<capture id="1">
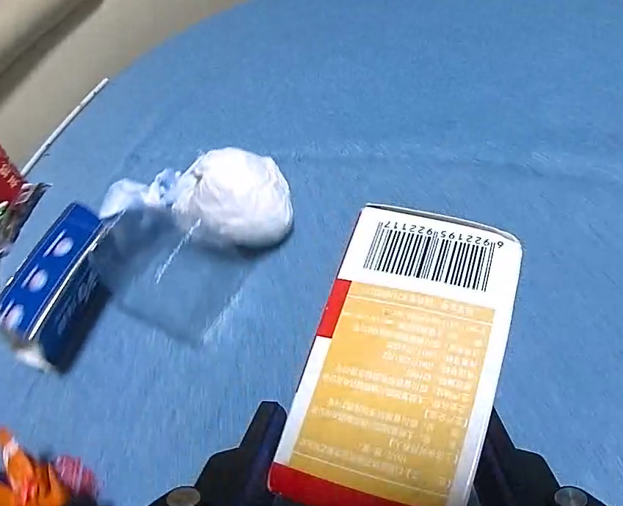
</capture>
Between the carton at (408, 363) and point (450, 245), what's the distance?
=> Approximately 0.030 m.
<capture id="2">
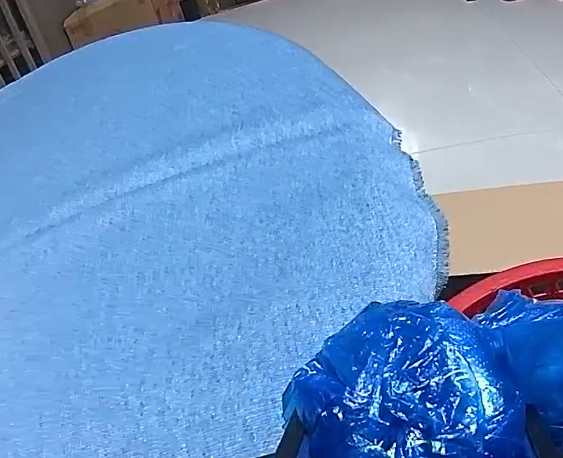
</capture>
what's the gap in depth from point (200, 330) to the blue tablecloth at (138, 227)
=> Approximately 0.065 m.
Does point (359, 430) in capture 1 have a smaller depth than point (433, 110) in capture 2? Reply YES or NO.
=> YES.
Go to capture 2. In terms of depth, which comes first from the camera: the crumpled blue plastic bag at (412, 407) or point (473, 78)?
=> The crumpled blue plastic bag at (412, 407).
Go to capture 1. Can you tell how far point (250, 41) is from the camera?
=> Approximately 0.443 m.
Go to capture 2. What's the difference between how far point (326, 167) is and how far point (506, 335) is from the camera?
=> Approximately 0.164 m.
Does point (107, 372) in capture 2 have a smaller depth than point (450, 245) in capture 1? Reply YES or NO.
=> NO.
